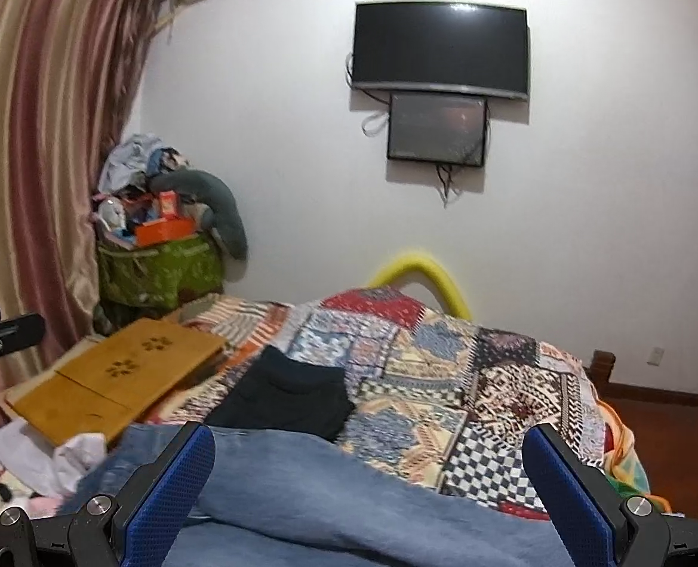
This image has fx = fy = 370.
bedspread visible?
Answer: Yes.
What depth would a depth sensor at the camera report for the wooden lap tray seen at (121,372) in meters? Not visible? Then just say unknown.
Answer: About 0.71 m.
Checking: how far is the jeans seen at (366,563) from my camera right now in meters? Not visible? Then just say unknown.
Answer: About 0.26 m.
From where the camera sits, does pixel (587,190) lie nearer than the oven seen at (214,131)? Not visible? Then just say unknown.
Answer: unknown
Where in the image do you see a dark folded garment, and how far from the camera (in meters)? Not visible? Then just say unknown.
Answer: (288,393), 0.62 m
